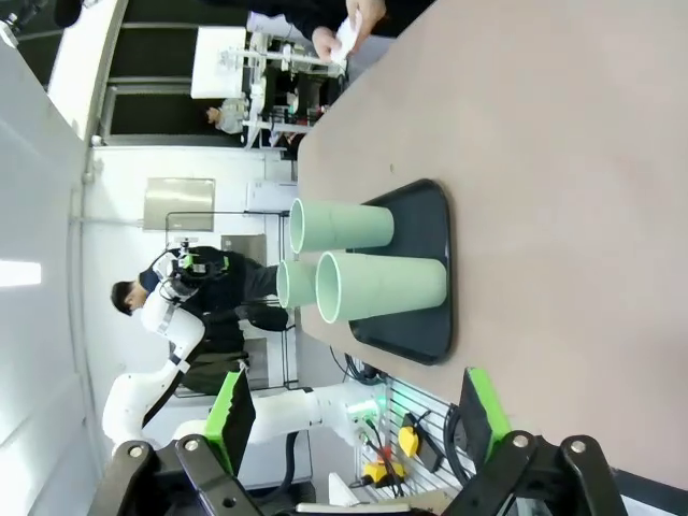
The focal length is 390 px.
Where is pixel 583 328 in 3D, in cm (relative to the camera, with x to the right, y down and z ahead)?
(22.0, 5.5, 31.0)

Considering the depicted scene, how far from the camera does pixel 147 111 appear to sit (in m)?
3.865

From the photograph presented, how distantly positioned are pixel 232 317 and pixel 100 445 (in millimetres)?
2313

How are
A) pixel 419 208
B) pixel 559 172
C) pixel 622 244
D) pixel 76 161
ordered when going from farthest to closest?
1. pixel 76 161
2. pixel 419 208
3. pixel 559 172
4. pixel 622 244

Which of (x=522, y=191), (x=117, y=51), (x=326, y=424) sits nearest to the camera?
(x=522, y=191)

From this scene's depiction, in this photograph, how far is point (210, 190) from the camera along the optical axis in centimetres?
404.6

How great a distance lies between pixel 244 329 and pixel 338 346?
3403mm

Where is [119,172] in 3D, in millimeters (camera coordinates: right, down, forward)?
(-2471, -1054, 3669)

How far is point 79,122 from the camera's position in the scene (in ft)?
10.416

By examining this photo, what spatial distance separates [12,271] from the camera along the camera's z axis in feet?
6.606

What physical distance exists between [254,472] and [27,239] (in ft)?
11.367

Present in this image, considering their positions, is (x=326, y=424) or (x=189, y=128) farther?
(x=189, y=128)

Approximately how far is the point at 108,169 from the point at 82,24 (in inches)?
72.70

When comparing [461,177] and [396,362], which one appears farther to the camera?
[396,362]

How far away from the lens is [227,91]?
2831mm

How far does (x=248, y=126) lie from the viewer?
323.7cm

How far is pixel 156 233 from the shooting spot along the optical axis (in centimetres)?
384.4

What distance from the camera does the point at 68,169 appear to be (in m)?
2.995

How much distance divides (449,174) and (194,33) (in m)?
4.937

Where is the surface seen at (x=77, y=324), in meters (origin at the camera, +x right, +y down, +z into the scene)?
(-2.793, 0.579, 3.353)

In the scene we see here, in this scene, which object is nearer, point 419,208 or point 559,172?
point 559,172

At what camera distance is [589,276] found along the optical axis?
303 millimetres

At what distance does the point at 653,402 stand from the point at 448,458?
54.1 centimetres
